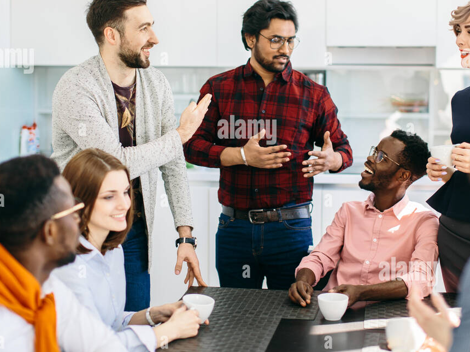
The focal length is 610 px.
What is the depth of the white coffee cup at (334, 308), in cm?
161.2
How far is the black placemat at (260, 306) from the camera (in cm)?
176.1
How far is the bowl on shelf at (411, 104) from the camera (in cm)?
423.8
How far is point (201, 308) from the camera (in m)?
1.623
